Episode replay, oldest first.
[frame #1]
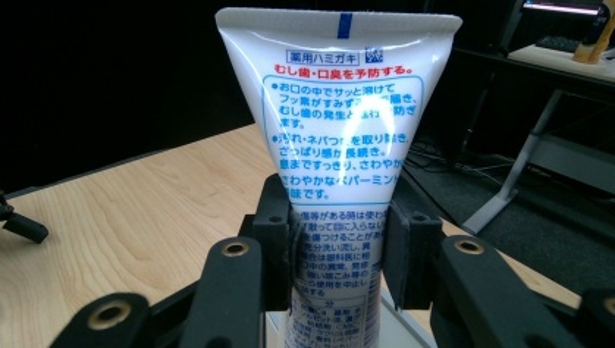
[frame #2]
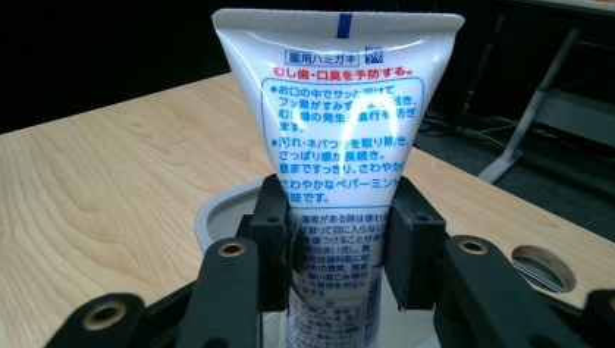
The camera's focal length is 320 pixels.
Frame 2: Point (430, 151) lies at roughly one hundred sixty-eight centimetres from the camera.
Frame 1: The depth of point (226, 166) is fifty-three centimetres.
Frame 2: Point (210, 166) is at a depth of thirty-seven centimetres.
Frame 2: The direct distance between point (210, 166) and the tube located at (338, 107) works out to thirty-two centimetres.
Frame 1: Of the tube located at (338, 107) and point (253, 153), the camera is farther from point (253, 153).
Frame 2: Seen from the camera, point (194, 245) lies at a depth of twenty-eight centimetres.
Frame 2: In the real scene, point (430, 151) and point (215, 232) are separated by one hundred sixty-eight centimetres, point to point.
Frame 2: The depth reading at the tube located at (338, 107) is seven centimetres.
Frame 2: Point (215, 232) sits sixteen centimetres from the camera.
